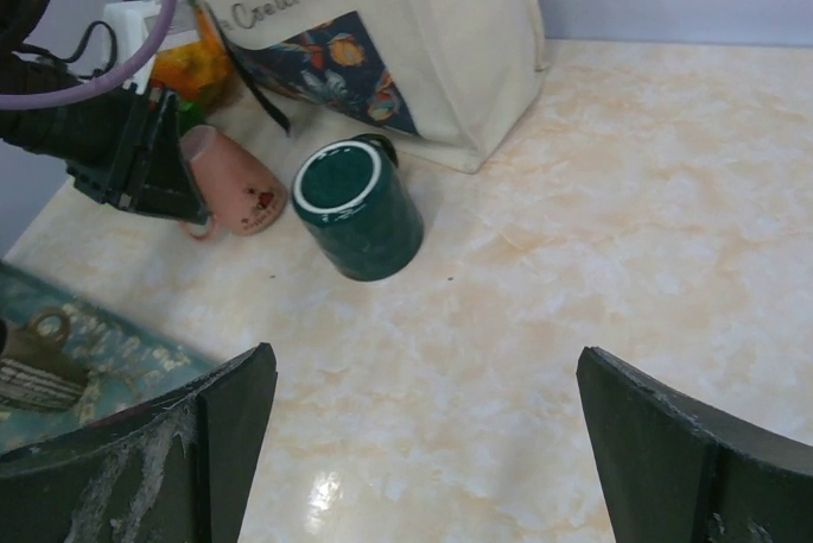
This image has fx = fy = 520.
Which half of the photo, right or left, would you crop off to get rid of the brown mug seen at x=5, y=367?
Answer:
left
If sunlight bounced off a mirror at the dark green mug seen at x=354, y=207 and landed on the brown mug seen at x=5, y=367, which way in the frame would the reflected light travel, left or right?
Answer:
left
To group a napkin with the blossom-patterned teal tray seen at x=138, y=362, which side of the photo, left or right, should it be placed on?
Answer:
left
